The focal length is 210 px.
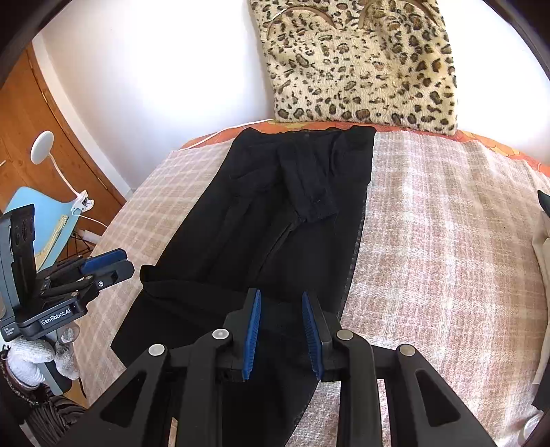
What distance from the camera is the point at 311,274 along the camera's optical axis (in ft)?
0.54

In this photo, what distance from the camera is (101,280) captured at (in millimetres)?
139

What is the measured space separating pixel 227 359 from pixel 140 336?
0.587 feet

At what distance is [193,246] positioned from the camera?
233 millimetres

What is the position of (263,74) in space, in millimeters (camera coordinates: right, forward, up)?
(-34, 410, 408)

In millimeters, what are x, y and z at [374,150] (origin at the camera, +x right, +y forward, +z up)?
(135, 254, 122)

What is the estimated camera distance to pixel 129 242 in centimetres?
31.9

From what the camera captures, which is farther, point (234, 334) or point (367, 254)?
point (367, 254)

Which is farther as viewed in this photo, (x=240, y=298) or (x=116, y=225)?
(x=116, y=225)

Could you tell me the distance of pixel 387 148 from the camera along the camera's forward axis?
248 mm

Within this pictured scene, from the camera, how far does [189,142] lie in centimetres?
57.0

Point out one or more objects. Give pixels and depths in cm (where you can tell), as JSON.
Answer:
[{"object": "leopard-print cushion", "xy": [361, 69], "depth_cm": 25.6}, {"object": "blue chair", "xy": [44, 220]}, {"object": "black garment", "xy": [275, 213], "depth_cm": 21.8}, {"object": "checked blanket", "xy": [447, 241], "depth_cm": 14.8}, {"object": "clip lamp", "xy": [43, 146]}, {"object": "wooden wardrobe", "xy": [31, 120]}]

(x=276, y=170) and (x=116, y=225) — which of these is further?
(x=116, y=225)

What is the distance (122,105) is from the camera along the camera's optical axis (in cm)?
65.2

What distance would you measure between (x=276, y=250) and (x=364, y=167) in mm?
141

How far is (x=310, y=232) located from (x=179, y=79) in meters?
0.68

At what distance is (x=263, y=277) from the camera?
0.580ft

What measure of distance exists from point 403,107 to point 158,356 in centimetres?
41.3
